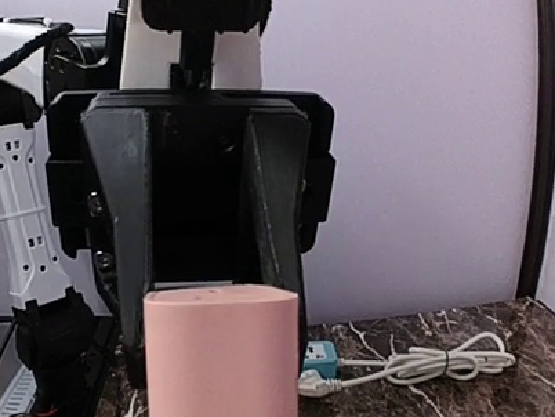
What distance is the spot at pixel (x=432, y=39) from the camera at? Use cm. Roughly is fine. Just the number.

67

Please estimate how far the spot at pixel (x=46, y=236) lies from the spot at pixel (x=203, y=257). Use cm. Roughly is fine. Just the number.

36

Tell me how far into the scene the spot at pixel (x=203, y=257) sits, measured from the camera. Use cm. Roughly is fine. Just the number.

17

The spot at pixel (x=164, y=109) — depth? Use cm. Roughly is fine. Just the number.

14

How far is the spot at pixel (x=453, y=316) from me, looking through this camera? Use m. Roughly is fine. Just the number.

0.72

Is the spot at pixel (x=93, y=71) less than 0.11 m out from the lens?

nope

